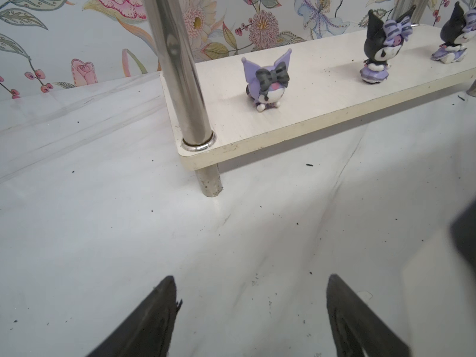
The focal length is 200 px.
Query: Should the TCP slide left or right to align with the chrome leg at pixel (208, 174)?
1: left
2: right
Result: 1
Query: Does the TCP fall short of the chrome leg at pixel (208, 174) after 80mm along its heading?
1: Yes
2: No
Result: 1
